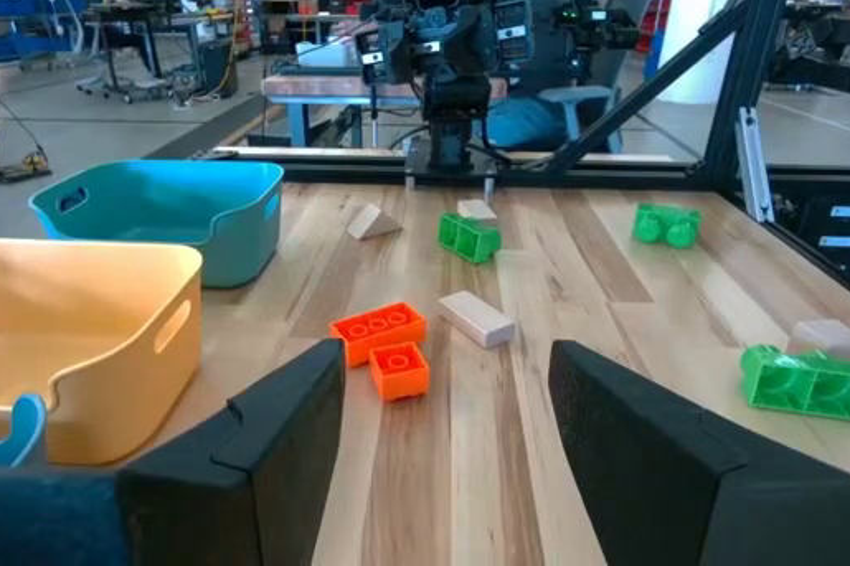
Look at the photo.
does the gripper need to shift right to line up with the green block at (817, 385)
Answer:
Yes.
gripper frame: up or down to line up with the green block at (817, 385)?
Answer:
Down.
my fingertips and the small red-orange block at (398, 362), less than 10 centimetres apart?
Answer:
No.
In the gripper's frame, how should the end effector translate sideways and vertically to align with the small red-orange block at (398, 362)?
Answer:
Left 1.8 centimetres / down 12.3 centimetres.
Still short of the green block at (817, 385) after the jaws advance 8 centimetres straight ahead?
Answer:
Yes.
